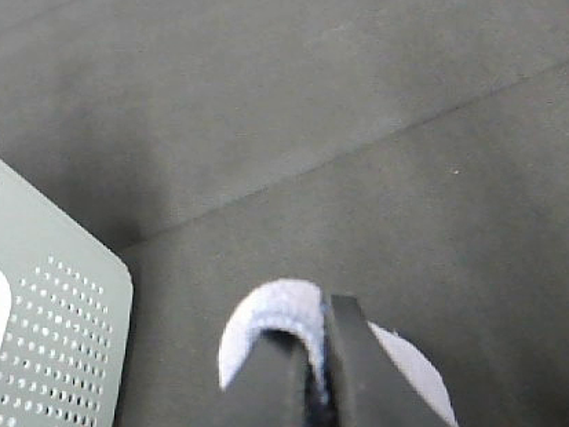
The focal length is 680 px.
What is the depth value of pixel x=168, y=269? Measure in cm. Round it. 53 cm from the camera.
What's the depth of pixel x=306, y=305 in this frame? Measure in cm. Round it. The camera is 11 cm from pixel x=306, y=305.
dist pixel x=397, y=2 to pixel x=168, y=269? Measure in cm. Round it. 30 cm or so.
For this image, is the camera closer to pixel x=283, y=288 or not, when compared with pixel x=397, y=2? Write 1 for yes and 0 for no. 1
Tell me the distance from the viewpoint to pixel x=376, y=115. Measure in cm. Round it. The depth is 54 cm.
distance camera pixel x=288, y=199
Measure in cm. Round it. 53 cm.
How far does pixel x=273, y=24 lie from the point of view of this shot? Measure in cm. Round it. It's about 61 cm away.
